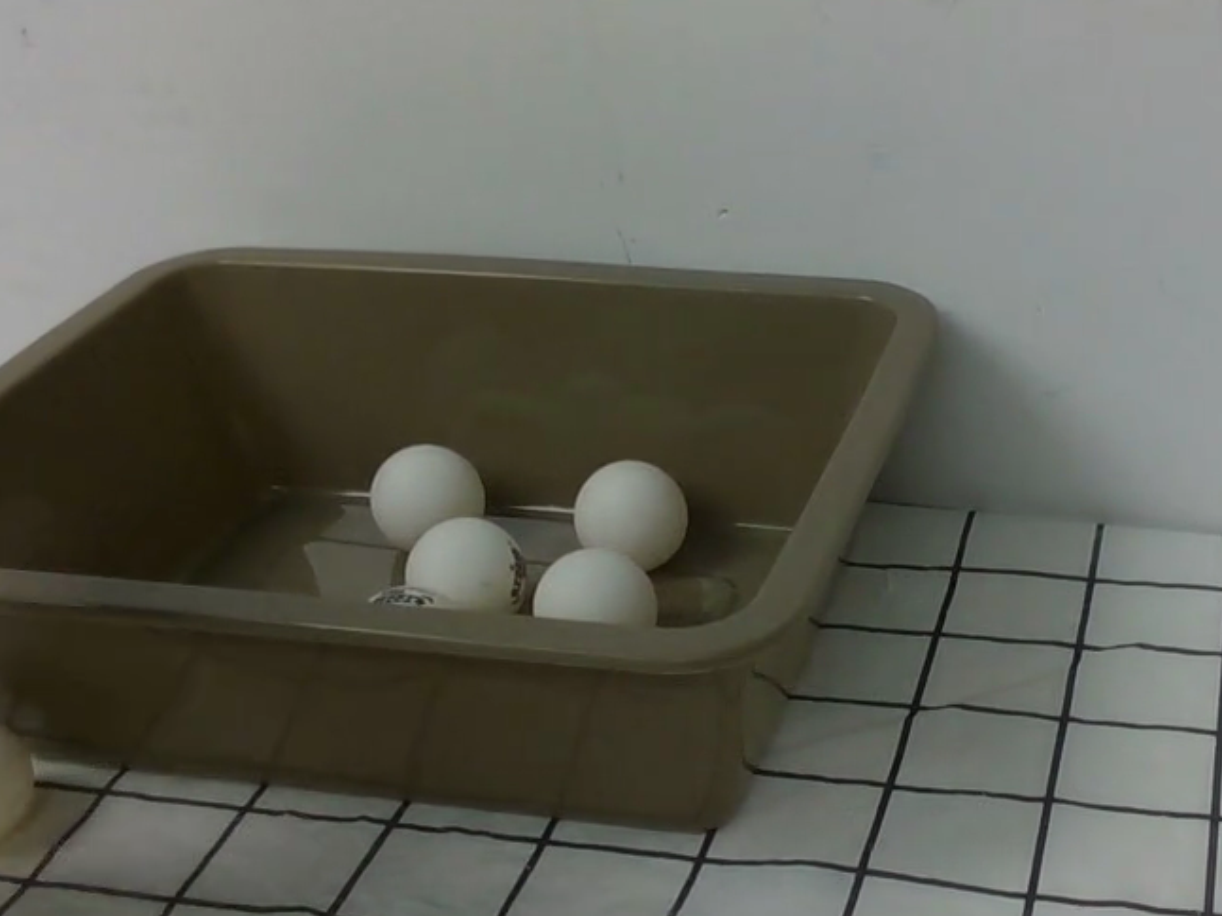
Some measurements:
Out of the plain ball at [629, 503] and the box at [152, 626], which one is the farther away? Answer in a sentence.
Of the plain ball at [629, 503] and the box at [152, 626], the one with the larger depth is the plain ball.
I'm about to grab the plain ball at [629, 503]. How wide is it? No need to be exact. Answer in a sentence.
The plain ball at [629, 503] is approximately 39mm in width.
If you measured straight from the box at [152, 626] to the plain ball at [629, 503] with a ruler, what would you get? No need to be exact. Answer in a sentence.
The actual distance between the box at [152, 626] and the plain ball at [629, 503] is close to 183mm.
